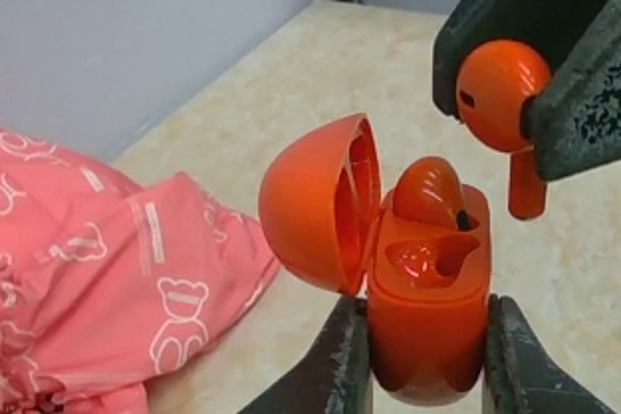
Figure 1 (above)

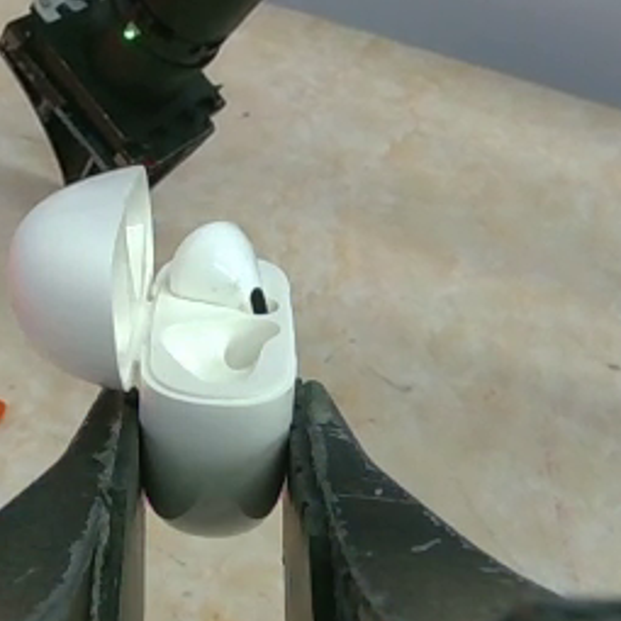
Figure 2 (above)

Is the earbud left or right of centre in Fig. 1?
right
